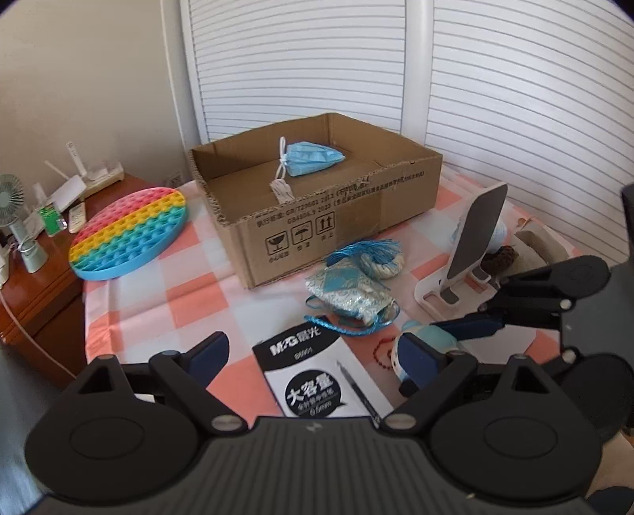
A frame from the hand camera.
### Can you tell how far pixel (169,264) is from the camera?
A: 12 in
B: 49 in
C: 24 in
A

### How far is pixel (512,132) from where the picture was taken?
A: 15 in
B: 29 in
A

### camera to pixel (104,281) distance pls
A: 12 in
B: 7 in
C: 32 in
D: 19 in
A

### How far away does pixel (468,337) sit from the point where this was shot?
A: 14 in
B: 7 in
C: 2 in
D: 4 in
B

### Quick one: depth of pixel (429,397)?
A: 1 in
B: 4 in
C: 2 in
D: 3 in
D

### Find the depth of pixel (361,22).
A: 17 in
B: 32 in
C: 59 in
A

